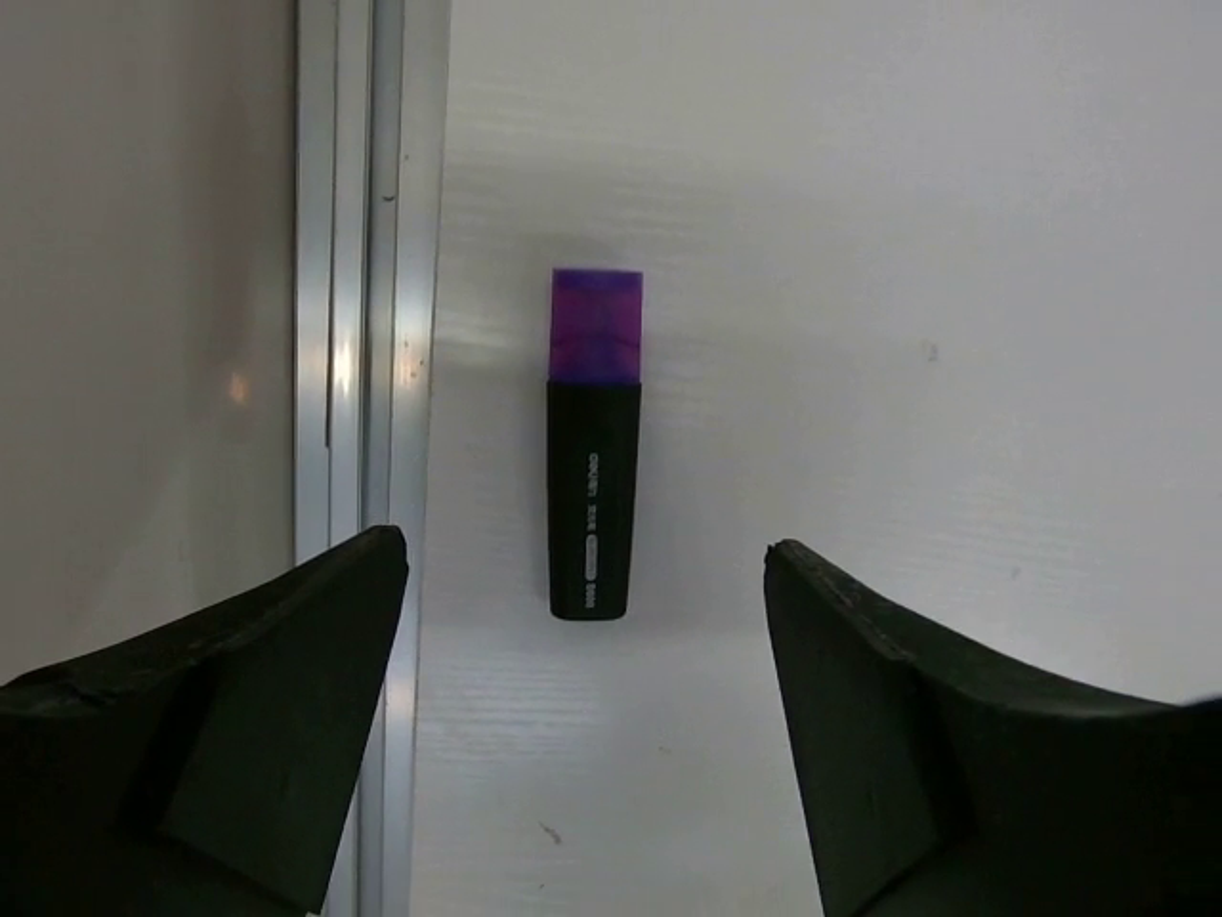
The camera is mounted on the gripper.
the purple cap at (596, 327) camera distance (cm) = 21.0
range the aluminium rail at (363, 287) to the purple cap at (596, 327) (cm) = 7.1
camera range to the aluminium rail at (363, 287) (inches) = 8.6
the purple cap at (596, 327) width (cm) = 2.5
